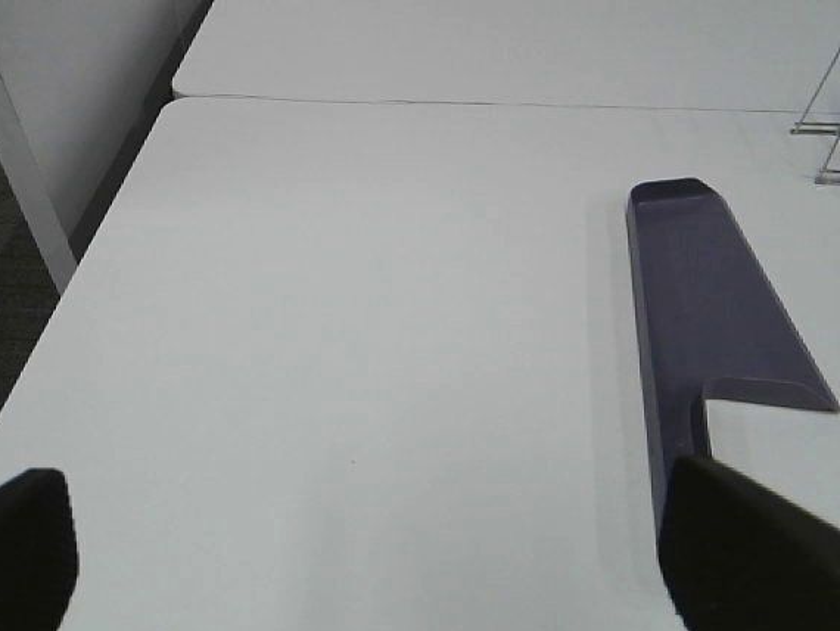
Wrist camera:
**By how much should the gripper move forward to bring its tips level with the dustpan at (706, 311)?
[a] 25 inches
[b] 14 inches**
b

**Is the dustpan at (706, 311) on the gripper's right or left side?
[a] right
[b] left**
a

